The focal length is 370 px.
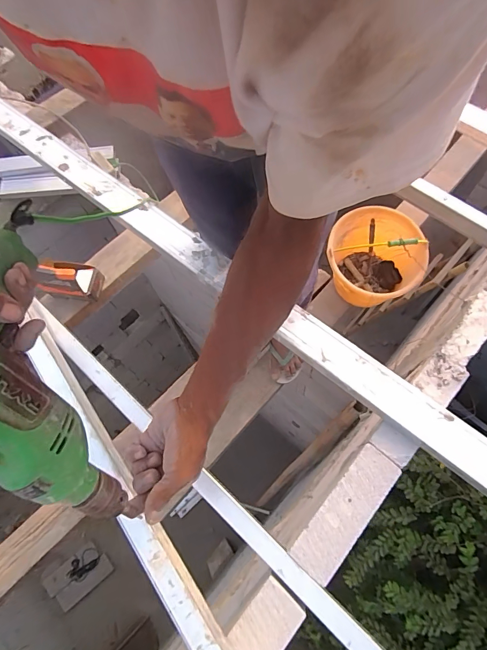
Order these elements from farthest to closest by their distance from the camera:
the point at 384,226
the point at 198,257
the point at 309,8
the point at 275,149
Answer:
1. the point at 384,226
2. the point at 198,257
3. the point at 275,149
4. the point at 309,8

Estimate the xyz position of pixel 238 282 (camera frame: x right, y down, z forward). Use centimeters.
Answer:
(-0.4, -4.5, 39.3)

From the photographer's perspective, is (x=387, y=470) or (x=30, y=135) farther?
(x=30, y=135)

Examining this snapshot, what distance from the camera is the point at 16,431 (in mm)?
305

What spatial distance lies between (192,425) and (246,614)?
348 mm

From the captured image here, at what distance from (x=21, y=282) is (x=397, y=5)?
339 mm

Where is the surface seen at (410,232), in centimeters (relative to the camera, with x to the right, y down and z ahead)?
(50.8, -28.0, 110.5)

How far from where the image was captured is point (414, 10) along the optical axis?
0.135 meters

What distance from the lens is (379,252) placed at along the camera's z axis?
1208 millimetres

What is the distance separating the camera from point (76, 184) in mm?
932

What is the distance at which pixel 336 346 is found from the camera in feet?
2.327

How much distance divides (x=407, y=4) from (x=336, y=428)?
4.698 ft

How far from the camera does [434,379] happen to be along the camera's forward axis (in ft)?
2.300

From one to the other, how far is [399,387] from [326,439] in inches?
36.52

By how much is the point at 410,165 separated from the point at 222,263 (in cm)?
57.3

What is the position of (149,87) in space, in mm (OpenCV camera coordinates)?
(-69, -176, 283)

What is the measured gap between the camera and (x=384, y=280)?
4.011 feet

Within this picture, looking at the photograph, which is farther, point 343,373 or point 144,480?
point 343,373

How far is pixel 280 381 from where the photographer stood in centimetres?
118.2

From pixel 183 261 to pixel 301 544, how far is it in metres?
0.591

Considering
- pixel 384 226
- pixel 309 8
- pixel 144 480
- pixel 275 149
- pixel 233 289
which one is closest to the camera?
pixel 309 8

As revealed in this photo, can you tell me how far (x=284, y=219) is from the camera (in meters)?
0.342

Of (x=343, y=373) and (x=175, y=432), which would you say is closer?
(x=175, y=432)
